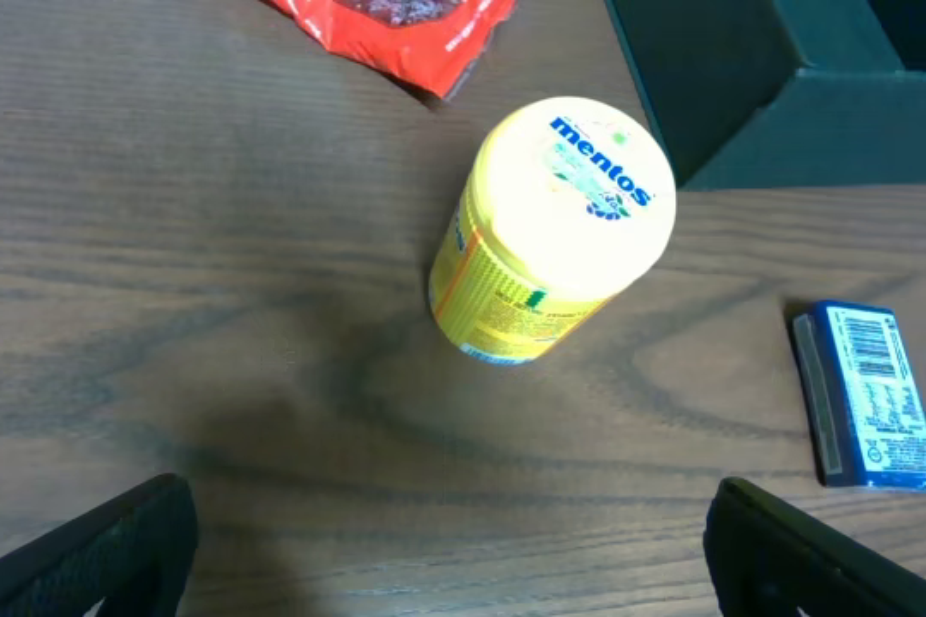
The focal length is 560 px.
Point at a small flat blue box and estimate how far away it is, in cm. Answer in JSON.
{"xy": [868, 395], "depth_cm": 22.0}
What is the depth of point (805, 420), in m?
0.236
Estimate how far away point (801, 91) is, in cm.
20.8
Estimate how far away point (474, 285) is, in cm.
16.7
